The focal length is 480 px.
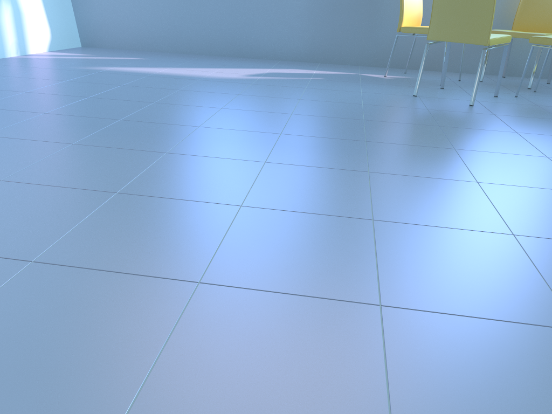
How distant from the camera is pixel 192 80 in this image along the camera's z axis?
10.3 ft

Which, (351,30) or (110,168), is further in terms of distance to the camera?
(351,30)

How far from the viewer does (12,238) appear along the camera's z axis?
1067mm

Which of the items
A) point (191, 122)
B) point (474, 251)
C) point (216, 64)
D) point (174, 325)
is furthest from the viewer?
point (216, 64)

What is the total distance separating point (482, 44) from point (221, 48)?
7.93 ft

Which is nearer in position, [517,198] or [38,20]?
[517,198]

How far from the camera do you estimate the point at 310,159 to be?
1702mm

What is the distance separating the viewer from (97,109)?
2.24 m

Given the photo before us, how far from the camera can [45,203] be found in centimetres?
125

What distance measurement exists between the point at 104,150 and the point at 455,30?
83.2 inches

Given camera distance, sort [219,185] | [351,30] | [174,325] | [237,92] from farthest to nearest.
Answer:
1. [351,30]
2. [237,92]
3. [219,185]
4. [174,325]

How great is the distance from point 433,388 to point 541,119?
2.28 m

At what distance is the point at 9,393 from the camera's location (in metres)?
0.66

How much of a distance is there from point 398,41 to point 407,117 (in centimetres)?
201

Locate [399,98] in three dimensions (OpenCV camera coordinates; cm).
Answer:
(75, -66, 289)

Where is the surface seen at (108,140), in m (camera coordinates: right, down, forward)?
(-0.63, -0.25, 1.79)

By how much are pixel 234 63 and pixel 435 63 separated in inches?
68.4

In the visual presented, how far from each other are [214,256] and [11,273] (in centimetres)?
40

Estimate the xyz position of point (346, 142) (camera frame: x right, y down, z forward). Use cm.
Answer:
(29, -26, 193)

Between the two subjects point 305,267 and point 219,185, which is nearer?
point 305,267

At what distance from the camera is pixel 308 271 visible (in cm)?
100

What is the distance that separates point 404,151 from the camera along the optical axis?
185cm

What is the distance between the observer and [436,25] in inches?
111
